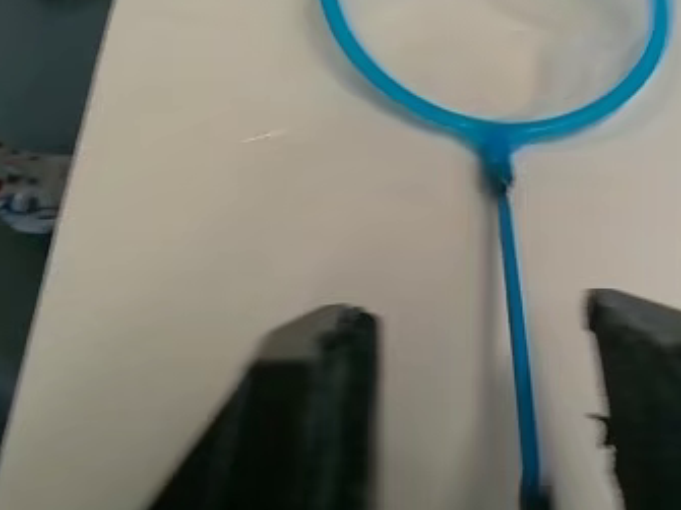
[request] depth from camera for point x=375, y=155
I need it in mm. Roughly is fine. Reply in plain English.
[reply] That's 149 mm.
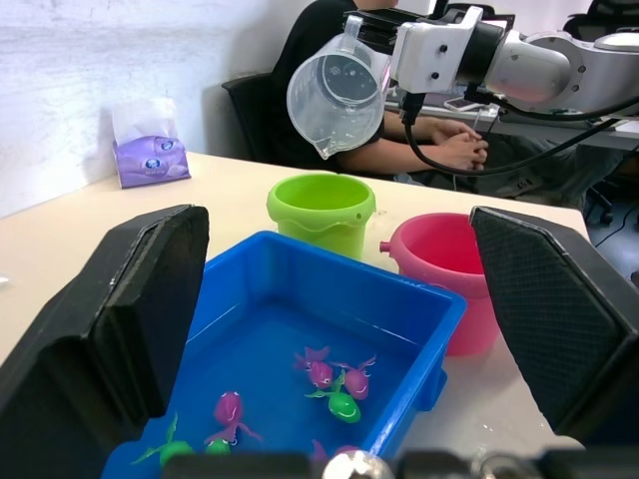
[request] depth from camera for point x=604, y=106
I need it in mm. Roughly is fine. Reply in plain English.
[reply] That's 289 mm.
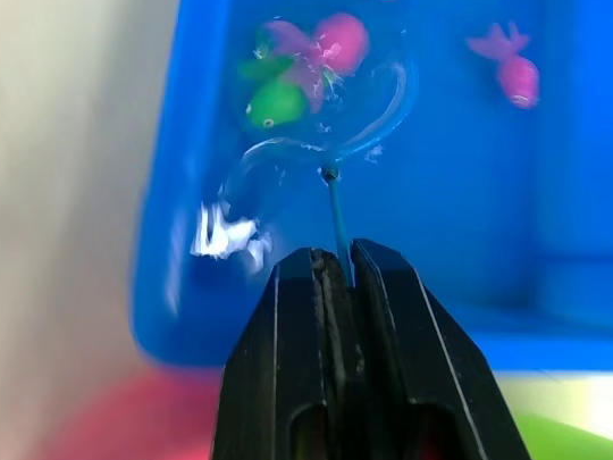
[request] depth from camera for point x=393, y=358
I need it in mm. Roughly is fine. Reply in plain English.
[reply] That's 60 mm.
